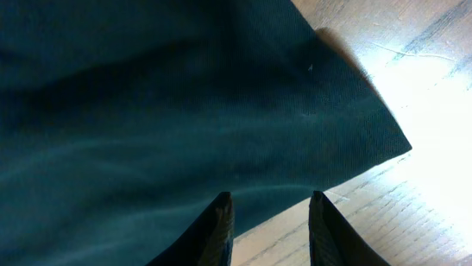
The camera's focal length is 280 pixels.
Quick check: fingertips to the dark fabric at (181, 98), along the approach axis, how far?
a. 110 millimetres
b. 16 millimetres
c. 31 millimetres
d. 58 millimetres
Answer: d
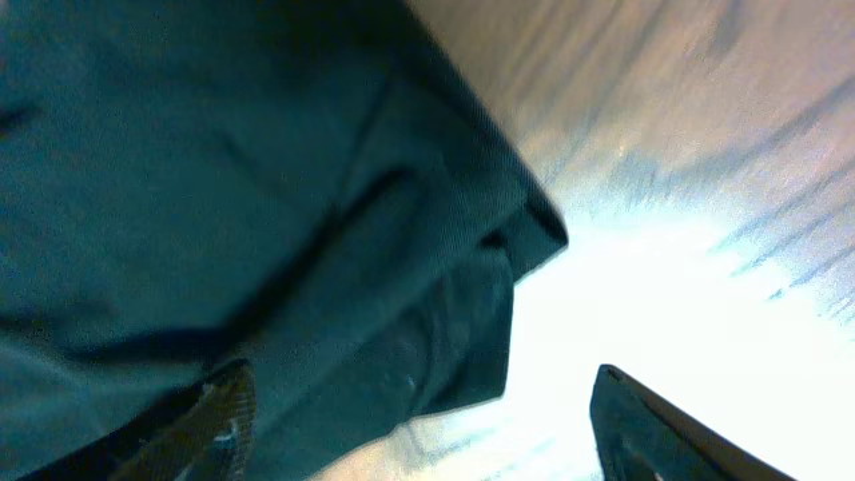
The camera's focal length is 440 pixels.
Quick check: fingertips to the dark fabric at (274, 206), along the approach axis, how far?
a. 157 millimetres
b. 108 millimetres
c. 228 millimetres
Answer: b
